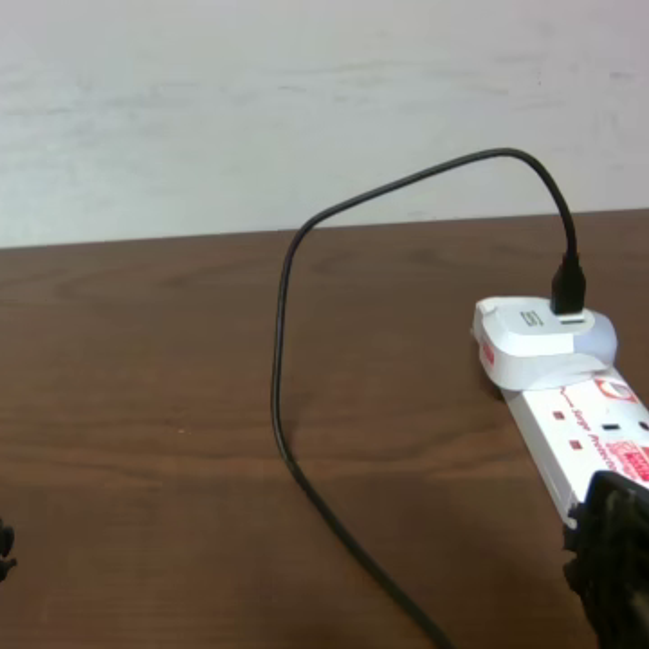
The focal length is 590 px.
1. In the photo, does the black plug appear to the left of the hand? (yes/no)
No
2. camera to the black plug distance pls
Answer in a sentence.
I'd say 326 mm.
